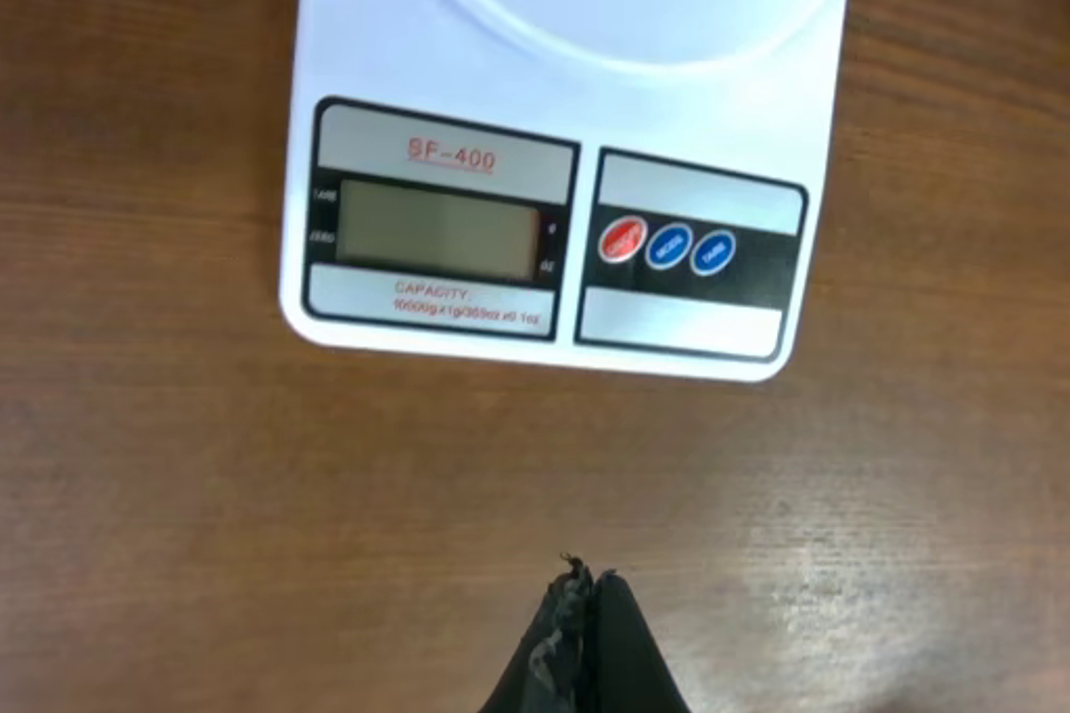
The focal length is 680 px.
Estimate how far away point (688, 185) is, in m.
0.198
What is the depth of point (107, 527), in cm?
18.0
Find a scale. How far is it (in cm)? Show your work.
Location: (556, 157)
Endpoints: (290, 150), (821, 189)
Size in pixels = √((821 − 290)² + (189 − 150)²) = 532 px
Physical size ≈ 15.1 cm
Distance from the camera = focal length × physical size ÷ size in pixels = 680 × 15.1 ÷ 532 = 19.3 cm
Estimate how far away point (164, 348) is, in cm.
18.0
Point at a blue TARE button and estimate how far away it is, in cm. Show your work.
Location: (669, 245)
Endpoints: (649, 265), (688, 227)
Size in pixels = √((688 − 649)² + (265 − 227)²) = 54 px
Physical size ≈ 1.6 cm
Distance from the camera = focal length × physical size ÷ size in pixels = 680 × 1.6 ÷ 54 = 20.1 cm
